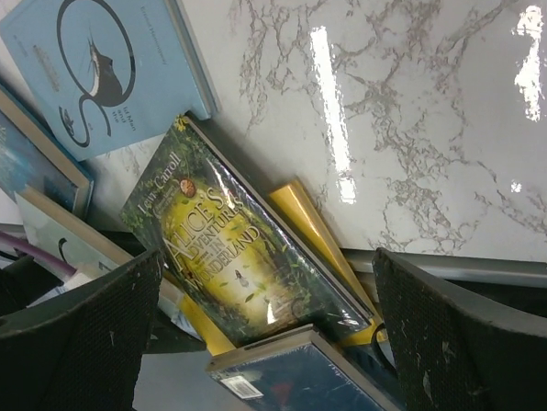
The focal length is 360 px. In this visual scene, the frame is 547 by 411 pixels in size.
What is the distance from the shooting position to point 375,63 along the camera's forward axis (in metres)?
0.219

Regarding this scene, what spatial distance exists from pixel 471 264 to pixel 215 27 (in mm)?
246

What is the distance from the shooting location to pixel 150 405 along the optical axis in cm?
63.2

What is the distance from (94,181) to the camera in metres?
0.409

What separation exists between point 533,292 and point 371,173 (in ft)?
0.423

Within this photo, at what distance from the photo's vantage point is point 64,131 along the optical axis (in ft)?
1.221

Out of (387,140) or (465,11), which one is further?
(387,140)

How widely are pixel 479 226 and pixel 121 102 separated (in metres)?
0.299

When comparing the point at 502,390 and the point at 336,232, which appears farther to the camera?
the point at 336,232

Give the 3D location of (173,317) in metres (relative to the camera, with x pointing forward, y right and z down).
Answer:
(0.389, -0.109, 0.122)

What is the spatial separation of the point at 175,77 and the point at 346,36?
13.3 centimetres

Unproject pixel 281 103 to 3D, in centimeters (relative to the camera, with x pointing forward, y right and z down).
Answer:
(26.0, 0.6, -7.4)

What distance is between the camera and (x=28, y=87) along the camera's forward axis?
38.7 centimetres

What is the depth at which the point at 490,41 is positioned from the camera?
189 mm

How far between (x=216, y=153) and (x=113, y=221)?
0.737 ft

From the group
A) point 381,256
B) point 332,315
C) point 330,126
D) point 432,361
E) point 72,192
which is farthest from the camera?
point 72,192

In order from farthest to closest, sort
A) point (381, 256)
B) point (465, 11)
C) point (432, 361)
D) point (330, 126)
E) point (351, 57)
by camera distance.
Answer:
1. point (330, 126)
2. point (351, 57)
3. point (465, 11)
4. point (381, 256)
5. point (432, 361)

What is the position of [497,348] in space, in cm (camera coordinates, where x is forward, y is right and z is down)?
(6.6, 4.2, 2.7)

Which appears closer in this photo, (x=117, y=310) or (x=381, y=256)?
(x=117, y=310)

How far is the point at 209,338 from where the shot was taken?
40.2 centimetres

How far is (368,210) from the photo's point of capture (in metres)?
0.267

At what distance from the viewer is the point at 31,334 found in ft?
0.225

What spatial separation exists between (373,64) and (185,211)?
0.618 feet
